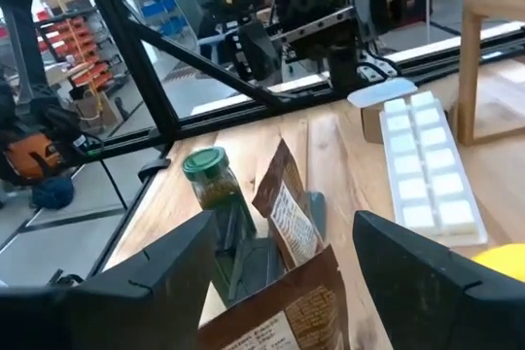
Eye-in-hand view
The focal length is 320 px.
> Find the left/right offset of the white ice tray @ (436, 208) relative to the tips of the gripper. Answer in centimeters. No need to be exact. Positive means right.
14
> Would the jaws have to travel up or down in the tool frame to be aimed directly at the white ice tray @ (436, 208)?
down
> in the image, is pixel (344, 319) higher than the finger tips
no
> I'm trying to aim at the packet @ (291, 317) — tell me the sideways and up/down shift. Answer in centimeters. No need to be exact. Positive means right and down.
1, 6
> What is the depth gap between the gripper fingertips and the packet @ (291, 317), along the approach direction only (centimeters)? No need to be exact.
2
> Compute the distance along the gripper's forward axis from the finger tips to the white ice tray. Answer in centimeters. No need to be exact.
15
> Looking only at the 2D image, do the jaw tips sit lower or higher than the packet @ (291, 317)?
higher
